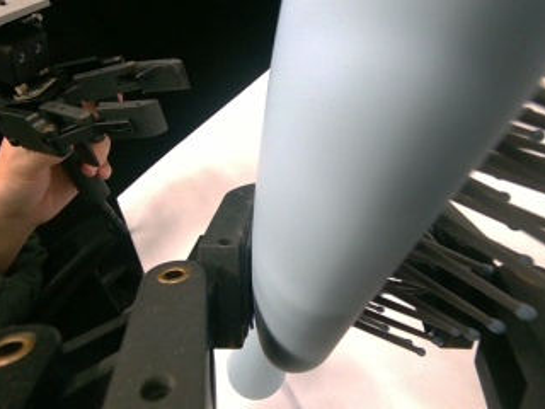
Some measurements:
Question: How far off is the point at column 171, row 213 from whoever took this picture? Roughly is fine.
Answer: 41 centimeters.

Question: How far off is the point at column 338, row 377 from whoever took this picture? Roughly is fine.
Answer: 19 centimeters.

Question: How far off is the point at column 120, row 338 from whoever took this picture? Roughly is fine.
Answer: 7 centimeters.

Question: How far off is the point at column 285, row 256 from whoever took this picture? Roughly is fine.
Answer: 6 centimeters.

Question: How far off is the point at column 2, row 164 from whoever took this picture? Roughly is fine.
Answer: 30 centimeters.

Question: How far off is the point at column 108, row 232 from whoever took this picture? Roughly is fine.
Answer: 42 centimeters.

